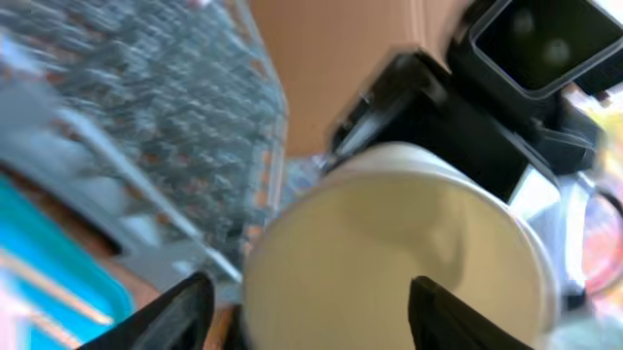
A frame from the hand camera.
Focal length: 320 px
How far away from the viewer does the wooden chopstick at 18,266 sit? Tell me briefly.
Close to 9.7 inches.

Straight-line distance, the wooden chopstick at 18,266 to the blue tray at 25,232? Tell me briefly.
1.1 inches or so.

